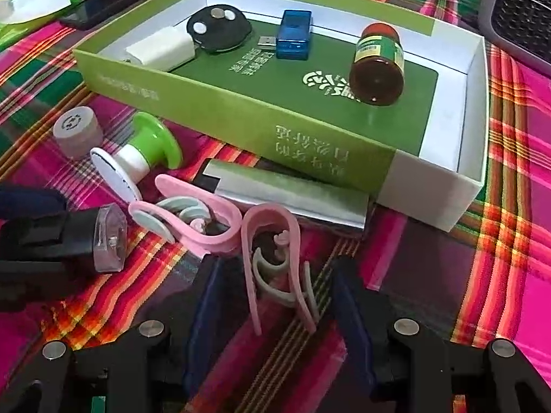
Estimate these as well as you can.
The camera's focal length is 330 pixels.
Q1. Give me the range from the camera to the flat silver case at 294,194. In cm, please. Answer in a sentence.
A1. In camera coordinates, the flat silver case at 294,194 has a depth of 14.0 cm.

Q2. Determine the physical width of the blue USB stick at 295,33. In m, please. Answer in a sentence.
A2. The physical width of the blue USB stick at 295,33 comes out to 0.023 m.

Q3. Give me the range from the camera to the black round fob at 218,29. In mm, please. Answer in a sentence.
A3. The camera is separated from the black round fob at 218,29 by 217 mm.

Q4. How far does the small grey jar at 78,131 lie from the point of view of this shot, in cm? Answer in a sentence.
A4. In camera coordinates, the small grey jar at 78,131 has a depth of 15.5 cm.

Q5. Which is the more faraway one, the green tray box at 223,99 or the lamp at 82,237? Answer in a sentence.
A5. In terms of distance to the camera, between the green tray box at 223,99 and the lamp at 82,237 the larger belongs to the green tray box.

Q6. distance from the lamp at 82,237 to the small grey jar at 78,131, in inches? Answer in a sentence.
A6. The direct distance between the lamp at 82,237 and the small grey jar at 78,131 works out to 2.7 in.

